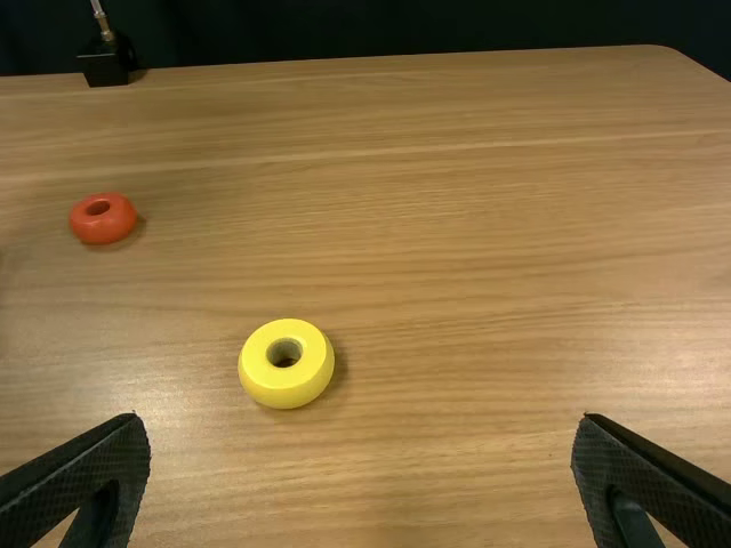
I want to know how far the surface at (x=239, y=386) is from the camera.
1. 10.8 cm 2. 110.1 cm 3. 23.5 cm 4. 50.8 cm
3
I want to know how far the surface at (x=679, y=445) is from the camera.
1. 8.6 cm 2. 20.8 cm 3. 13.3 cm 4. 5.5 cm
2
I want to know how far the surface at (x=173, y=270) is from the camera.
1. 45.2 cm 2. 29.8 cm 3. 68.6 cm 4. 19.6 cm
2
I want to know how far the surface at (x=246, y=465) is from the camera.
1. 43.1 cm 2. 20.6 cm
2
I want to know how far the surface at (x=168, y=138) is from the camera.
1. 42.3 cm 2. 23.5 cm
1
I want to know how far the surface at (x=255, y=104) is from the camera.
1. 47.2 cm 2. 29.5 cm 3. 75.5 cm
1
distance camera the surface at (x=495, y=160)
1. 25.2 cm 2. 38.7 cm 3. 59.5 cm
2
